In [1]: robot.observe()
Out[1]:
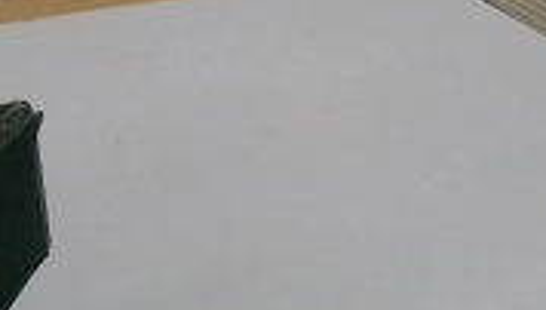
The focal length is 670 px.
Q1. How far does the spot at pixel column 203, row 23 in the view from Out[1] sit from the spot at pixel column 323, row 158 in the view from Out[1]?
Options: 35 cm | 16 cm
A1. 16 cm

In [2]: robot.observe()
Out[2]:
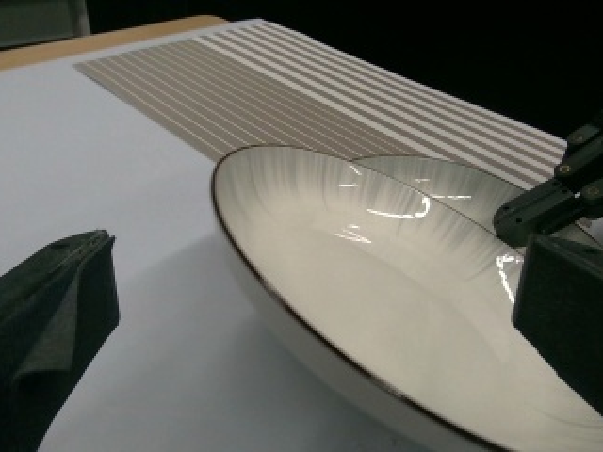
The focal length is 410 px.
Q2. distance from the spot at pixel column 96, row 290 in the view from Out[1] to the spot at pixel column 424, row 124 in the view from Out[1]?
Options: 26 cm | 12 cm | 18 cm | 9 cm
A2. 18 cm

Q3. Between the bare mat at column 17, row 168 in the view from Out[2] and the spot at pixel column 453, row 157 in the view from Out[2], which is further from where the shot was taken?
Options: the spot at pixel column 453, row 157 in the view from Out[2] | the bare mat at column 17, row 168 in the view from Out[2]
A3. the spot at pixel column 453, row 157 in the view from Out[2]

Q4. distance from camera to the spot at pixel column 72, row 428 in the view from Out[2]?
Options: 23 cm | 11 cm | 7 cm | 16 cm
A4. 16 cm

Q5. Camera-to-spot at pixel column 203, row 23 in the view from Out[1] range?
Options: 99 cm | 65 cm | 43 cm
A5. 43 cm

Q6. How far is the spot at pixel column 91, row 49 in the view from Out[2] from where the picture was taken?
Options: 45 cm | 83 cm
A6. 45 cm

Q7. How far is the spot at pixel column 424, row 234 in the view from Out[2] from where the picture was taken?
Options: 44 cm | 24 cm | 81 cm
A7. 24 cm

